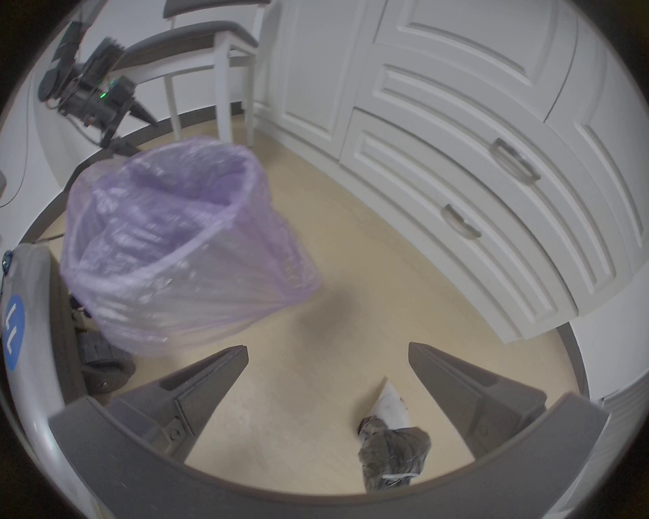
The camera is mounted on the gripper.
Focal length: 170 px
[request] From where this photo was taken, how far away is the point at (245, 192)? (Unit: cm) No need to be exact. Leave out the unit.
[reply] 14
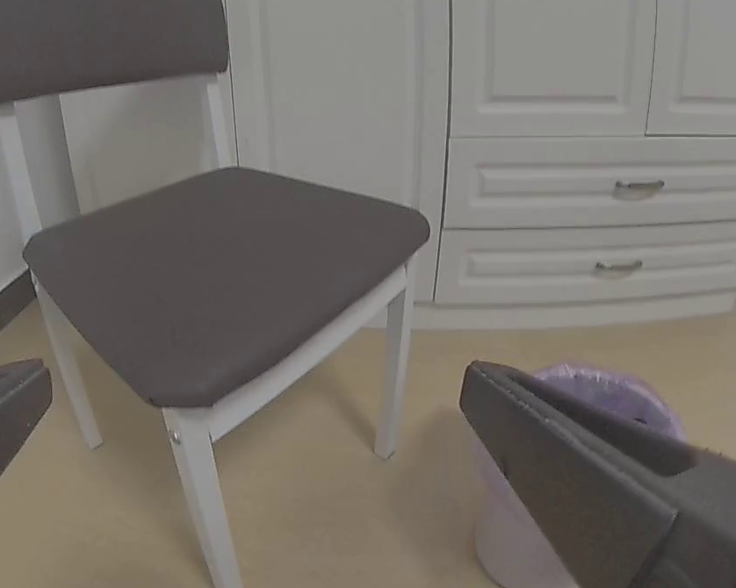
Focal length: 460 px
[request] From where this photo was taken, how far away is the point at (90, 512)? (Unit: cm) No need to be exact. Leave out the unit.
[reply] 62
